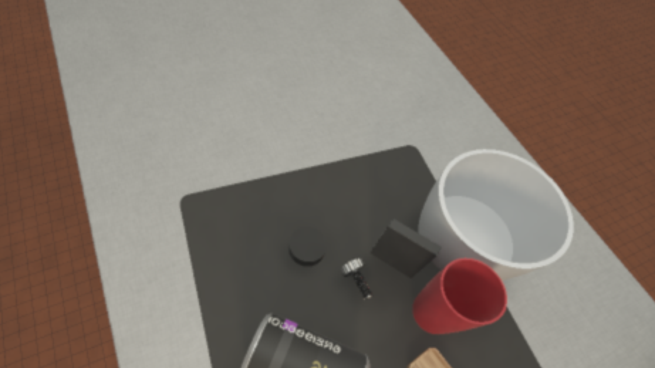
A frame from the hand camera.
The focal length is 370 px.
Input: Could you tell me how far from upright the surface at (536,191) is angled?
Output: 3 degrees.
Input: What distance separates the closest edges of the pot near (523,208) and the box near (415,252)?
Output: 1.8 cm.
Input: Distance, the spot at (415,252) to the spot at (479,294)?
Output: 7.8 cm.
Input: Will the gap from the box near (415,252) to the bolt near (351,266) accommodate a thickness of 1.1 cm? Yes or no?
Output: Yes.
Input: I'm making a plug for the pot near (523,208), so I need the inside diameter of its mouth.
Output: 13.9 cm.
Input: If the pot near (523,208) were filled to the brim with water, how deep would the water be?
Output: 8.7 cm.
